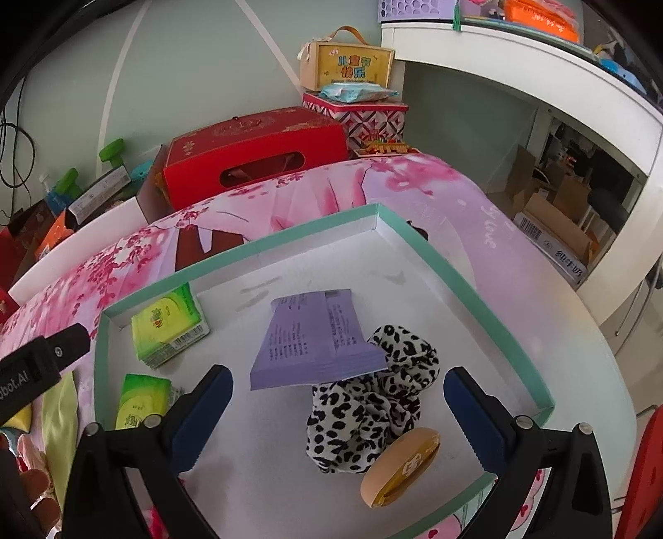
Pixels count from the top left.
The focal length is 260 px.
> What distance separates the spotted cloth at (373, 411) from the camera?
Its depth is about 11.6cm.
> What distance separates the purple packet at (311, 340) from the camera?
Its depth is about 12.3cm.
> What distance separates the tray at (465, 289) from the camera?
Its depth is about 17.4cm.
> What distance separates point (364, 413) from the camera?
Its depth is about 11.1cm.
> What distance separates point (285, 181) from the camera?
Its depth is about 32.3cm.
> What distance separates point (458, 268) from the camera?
Its depth is about 21.8cm.
